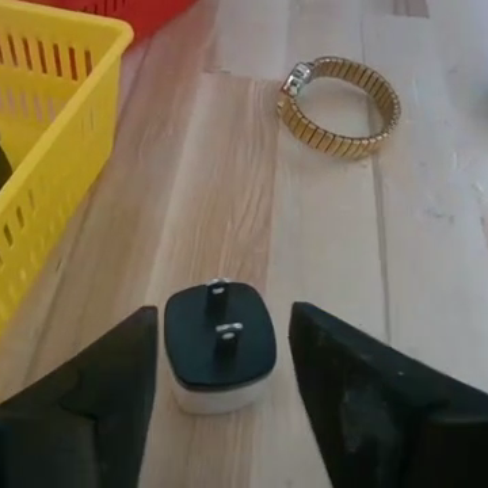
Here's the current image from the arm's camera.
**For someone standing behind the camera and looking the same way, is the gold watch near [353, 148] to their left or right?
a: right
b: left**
a: right

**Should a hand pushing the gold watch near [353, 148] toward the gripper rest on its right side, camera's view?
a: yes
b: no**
a: yes

